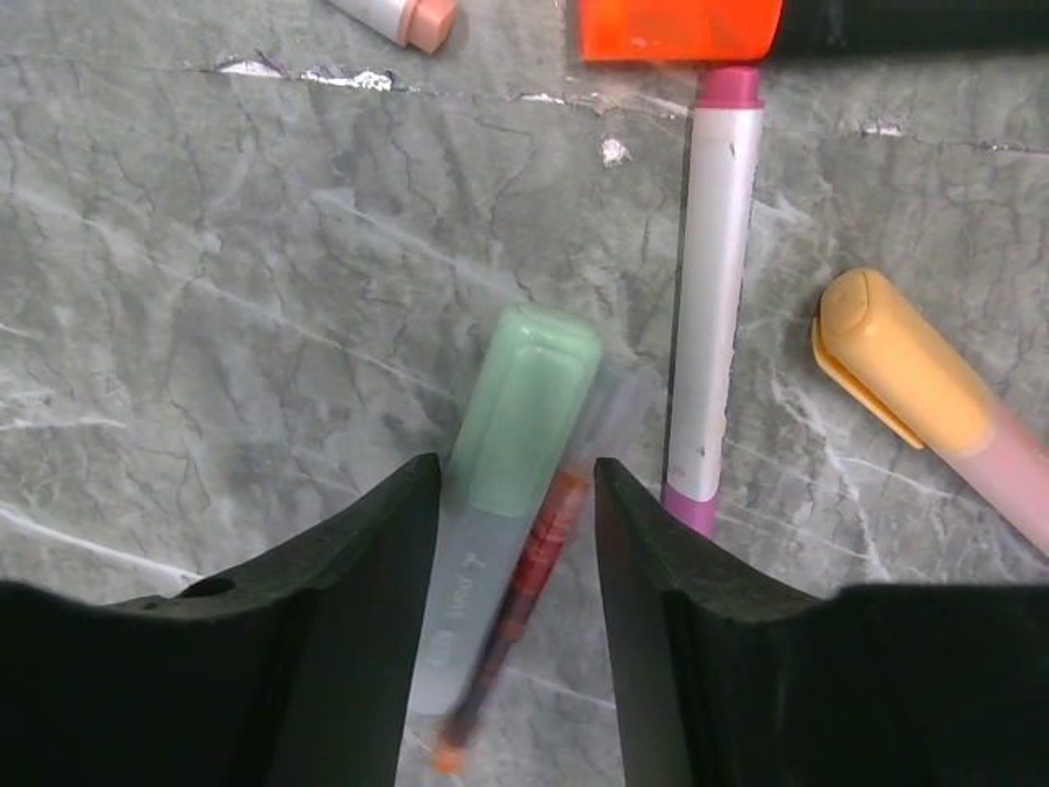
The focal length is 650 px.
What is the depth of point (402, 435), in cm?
15.4
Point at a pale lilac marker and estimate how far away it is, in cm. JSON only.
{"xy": [726, 123], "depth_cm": 11.8}
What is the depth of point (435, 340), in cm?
14.4
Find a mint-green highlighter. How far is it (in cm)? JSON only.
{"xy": [544, 351], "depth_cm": 12.5}
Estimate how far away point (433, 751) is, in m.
0.198
